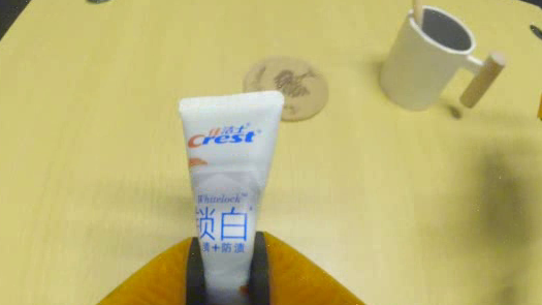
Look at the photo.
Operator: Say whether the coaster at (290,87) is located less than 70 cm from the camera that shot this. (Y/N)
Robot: Y.
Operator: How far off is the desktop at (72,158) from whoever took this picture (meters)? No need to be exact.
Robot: 0.28 m.
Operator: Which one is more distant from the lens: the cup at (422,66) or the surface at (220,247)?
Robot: The cup at (422,66) is farther.
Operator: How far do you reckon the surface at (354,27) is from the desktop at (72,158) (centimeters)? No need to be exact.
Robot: Estimated: 40 cm.
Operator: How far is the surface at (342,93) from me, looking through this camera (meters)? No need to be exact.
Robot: The surface at (342,93) sits about 0.37 m away.
